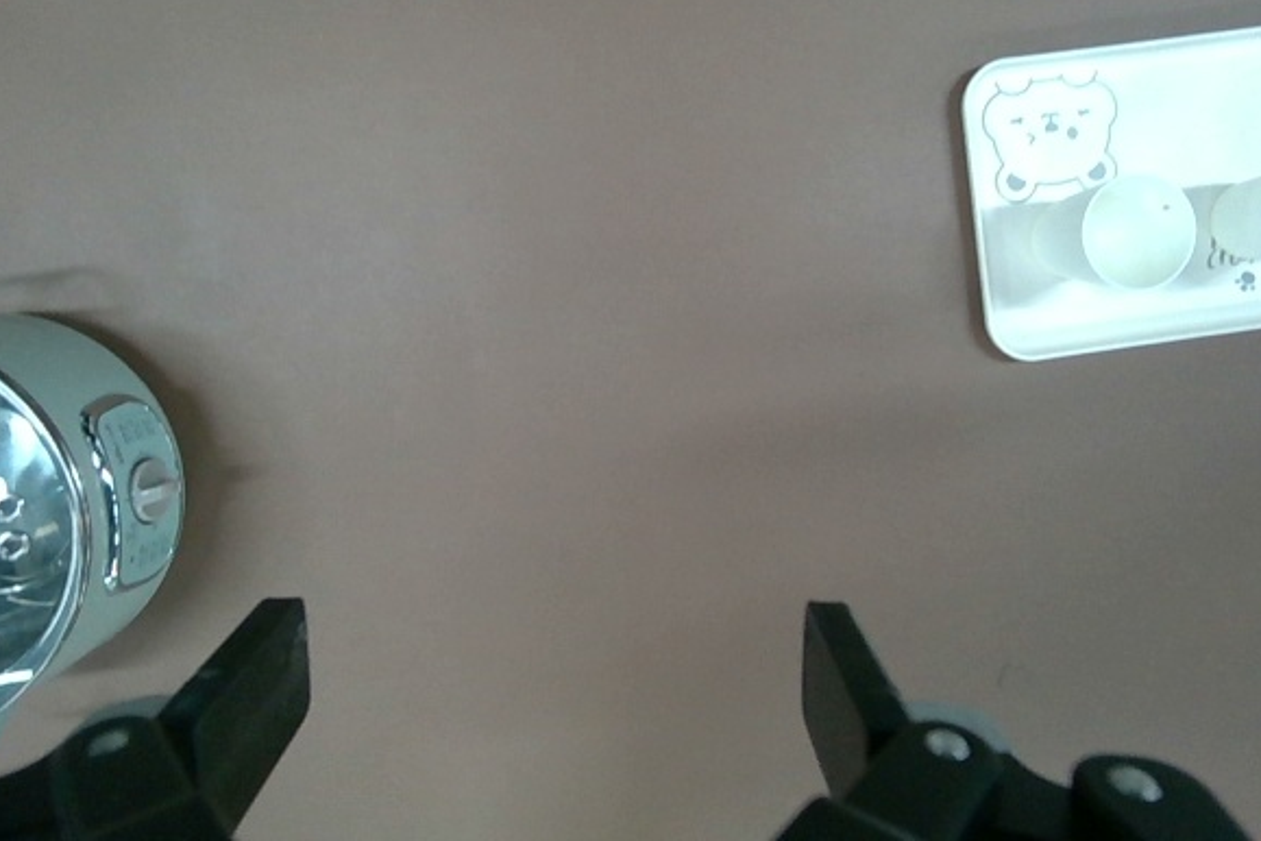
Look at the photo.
With the gripper opened to 47 mm, will the cup fit between the fingers? (yes/no) No
Need depth of the tray from the camera. Tell me briefly. Somewhere near 625 mm.
So how far away from us is the cup in this picture? Tell me briefly. About 547 mm.
